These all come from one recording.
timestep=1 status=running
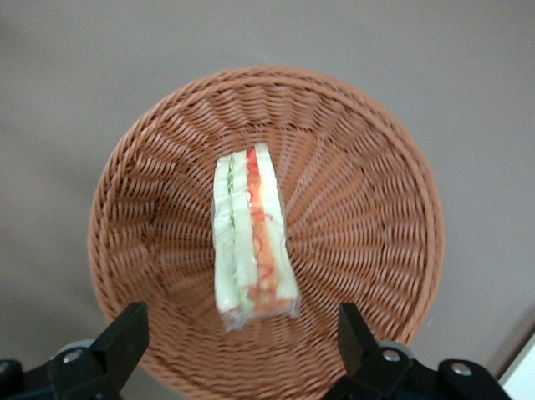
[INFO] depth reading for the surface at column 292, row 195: 0.301 meters
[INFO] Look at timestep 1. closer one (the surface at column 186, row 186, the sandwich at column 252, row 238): The sandwich at column 252, row 238
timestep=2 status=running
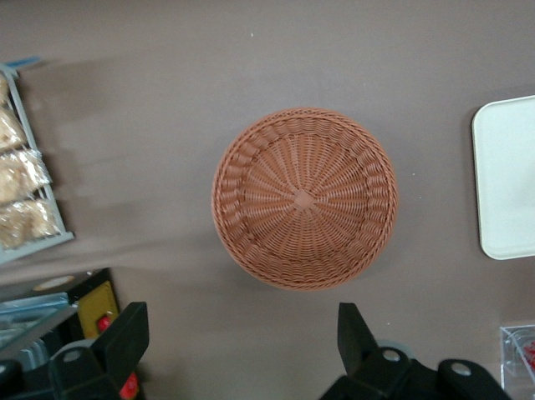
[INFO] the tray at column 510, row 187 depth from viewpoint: 0.540 meters
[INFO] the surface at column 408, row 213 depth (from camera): 0.560 meters
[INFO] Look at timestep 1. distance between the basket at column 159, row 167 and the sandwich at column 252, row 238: 0.124 meters
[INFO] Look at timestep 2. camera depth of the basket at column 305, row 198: 0.555 meters
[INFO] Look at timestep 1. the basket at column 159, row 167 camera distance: 0.285 meters
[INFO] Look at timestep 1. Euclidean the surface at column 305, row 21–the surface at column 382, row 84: 0.093 meters
